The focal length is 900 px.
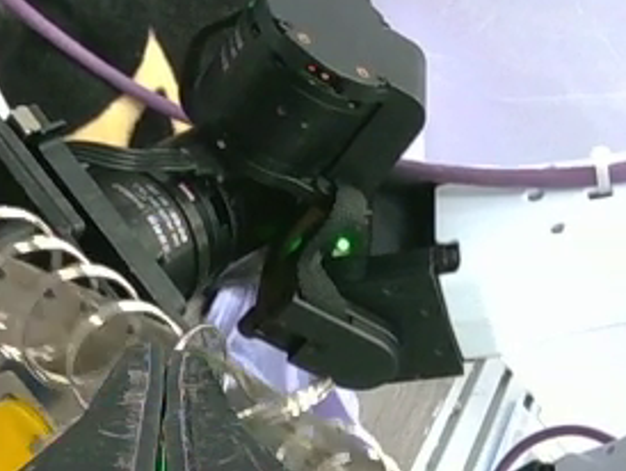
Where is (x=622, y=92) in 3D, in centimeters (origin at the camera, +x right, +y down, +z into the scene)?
(22.7, -10.6, 71.2)

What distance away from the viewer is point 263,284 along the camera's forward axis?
1.138 ft

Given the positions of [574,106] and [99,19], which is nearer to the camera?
[99,19]

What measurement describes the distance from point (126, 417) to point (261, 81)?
0.651ft

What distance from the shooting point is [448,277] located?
0.333 m

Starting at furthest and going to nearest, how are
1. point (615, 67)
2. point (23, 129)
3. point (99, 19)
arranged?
1. point (615, 67)
2. point (99, 19)
3. point (23, 129)

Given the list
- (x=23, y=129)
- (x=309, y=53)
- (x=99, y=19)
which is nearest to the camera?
(x=23, y=129)

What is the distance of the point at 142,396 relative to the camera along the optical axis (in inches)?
4.53

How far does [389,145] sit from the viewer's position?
31.5 cm

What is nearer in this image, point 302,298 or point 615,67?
point 302,298

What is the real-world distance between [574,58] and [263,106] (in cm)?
47.6

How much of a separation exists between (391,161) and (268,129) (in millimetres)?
47

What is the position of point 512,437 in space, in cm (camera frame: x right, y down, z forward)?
(16.6, 17.2, 78.8)

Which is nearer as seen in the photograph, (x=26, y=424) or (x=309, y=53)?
(x=26, y=424)

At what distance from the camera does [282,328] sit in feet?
1.093

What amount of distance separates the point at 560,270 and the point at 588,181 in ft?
0.115

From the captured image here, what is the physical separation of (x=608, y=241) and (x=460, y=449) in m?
0.430

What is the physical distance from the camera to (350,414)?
1.878ft

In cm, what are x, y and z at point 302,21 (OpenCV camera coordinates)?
(-0.4, -6.8, 29.3)

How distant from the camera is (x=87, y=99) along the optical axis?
0.416 meters

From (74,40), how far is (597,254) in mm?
246

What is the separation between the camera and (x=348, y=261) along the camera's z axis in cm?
33.3

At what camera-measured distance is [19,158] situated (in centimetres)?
25.3
